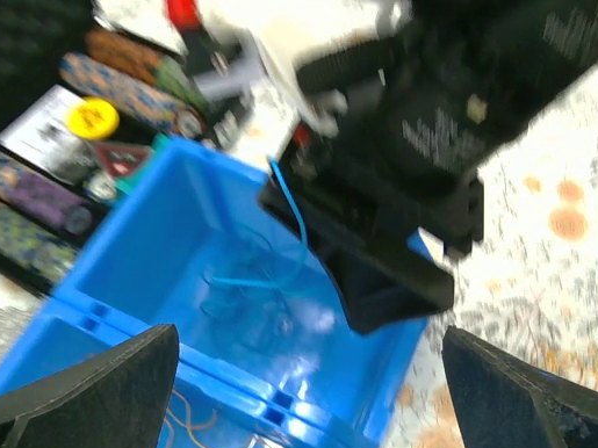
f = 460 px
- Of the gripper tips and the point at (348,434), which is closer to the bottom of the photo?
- The point at (348,434).
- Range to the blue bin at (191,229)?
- 0.415 m.
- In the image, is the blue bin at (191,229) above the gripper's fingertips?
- Yes.
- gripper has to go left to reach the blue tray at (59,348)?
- Yes.
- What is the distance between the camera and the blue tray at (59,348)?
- 0.310 m.
